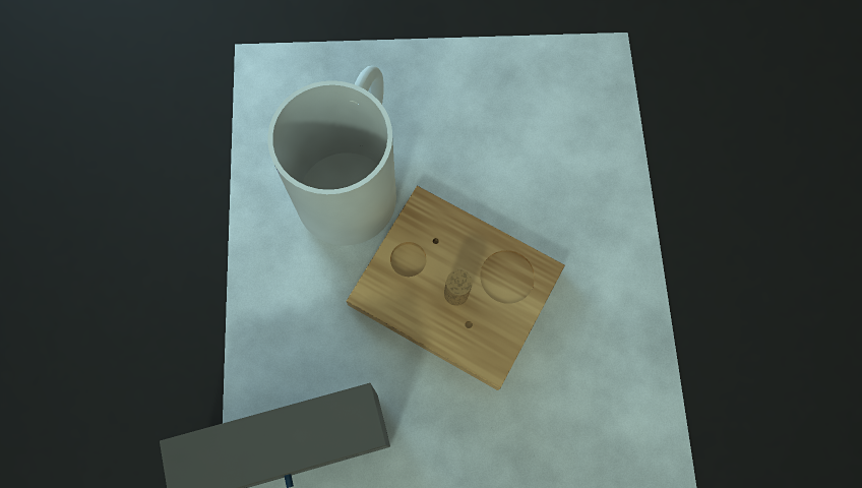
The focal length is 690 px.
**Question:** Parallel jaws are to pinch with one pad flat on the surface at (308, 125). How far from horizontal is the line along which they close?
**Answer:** About 0°

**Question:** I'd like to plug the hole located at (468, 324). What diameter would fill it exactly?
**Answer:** About 0.5 cm

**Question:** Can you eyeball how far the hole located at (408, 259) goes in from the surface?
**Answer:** About 0.6 cm

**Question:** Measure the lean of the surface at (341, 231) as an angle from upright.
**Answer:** About 0°

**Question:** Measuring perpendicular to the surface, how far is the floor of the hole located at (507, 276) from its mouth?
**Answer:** About 0.3 cm

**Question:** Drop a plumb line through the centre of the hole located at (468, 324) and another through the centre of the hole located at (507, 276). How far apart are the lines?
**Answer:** About 4.5 cm

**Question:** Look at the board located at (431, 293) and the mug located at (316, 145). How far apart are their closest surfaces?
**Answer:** About 0.6 cm

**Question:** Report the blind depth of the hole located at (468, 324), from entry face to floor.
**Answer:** About 0.3 cm

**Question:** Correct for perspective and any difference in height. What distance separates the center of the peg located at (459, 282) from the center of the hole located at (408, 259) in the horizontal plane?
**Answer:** About 4.2 cm

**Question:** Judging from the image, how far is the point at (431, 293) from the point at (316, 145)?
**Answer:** About 13.7 cm

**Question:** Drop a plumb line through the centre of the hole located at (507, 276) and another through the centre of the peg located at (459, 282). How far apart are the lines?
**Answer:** About 3.9 cm

